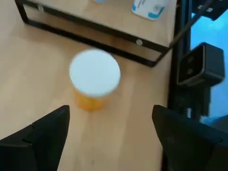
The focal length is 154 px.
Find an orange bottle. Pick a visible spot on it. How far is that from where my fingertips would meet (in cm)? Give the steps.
Where the fingertips would meet: at (110, 113), depth: about 11.0 cm
Orange bottle: at (94, 81), depth: about 13.2 cm
Forward = object depth - fingertip depth = 13.2 - 11.0 = 2.2 cm
Right of the fingertips: about -1.1 cm
Down from the fingertips: about -2.4 cm
Total distance = sqrt(forward^2 + right^2 + down^2) = sqrt(2.2^2 + (-1.1)^2 + (-2.4)^2) = 3.4 cm
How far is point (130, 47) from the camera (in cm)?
23.3
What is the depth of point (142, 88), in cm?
21.0
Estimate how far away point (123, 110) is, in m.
0.194
